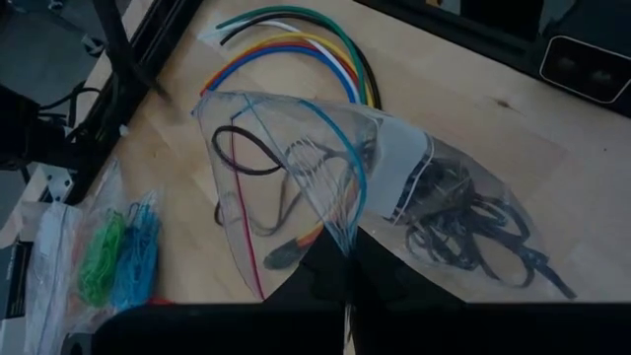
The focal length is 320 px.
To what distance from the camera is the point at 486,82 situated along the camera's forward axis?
229 millimetres

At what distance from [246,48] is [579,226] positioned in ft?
1.120

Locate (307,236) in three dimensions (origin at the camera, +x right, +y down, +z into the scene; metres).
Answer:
(-0.009, 0.047, 0.273)

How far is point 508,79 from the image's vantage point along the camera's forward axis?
223 millimetres

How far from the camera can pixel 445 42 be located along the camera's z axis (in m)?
0.251

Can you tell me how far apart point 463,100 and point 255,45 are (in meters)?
0.230

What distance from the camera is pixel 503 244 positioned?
0.659 ft

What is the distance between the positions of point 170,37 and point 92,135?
18.0 cm

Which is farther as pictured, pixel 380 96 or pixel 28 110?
pixel 28 110

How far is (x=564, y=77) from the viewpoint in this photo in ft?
0.622

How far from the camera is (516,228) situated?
0.658ft

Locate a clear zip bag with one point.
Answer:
[395,187]

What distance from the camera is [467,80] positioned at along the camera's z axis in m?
0.236

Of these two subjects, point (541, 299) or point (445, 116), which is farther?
point (445, 116)

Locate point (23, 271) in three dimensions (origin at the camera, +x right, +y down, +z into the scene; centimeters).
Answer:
(-36.6, 11.3, 39.3)

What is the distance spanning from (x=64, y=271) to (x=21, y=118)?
0.198 meters

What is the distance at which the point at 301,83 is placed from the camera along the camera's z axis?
0.313 meters

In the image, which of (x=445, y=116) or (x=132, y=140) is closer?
(x=445, y=116)
